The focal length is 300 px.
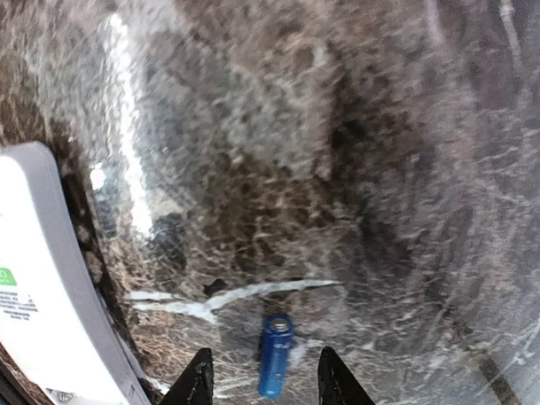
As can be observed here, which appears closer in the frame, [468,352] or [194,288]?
[194,288]

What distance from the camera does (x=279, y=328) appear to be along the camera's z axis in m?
0.10

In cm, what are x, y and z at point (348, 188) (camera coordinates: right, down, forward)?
(2.2, -0.4, 8.4)

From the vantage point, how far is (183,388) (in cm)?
6.6

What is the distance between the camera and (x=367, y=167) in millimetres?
82

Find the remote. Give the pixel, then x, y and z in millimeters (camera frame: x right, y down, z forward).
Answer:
(34, 296), at (-73, 29, 71)

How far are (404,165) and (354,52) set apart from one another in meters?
0.04

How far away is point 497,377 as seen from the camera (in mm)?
152

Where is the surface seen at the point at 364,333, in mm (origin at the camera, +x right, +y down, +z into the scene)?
(38, 52, 110)

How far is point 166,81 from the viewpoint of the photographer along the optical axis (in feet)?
0.23

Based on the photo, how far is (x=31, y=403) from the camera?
13.0 cm

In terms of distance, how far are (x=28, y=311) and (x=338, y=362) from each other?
0.329 feet

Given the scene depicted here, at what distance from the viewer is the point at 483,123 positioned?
0.08 meters

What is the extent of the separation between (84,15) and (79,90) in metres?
0.02

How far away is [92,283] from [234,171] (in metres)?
0.07

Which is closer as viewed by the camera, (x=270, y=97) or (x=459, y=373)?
(x=270, y=97)

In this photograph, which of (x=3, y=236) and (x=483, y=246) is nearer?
(x=3, y=236)

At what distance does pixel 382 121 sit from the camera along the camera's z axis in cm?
7.7
